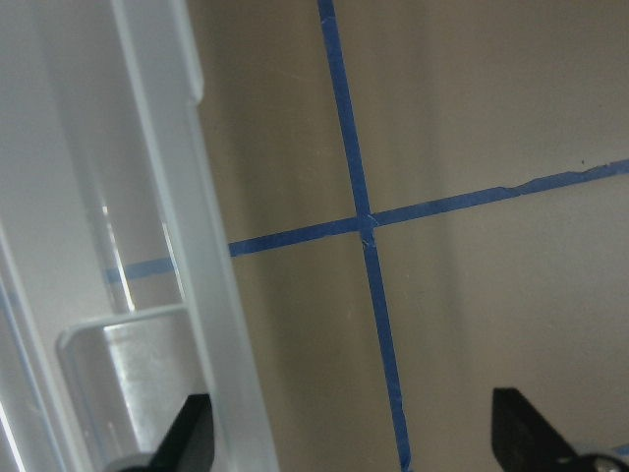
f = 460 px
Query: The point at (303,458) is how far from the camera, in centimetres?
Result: That's 35 cm.
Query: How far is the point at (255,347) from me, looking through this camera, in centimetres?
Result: About 33 cm.
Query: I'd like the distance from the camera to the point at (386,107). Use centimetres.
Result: It's about 31 cm away.
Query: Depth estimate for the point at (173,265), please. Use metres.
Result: Its depth is about 0.31 m.
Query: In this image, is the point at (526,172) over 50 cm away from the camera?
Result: No
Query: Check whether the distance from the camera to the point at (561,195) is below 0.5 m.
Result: Yes
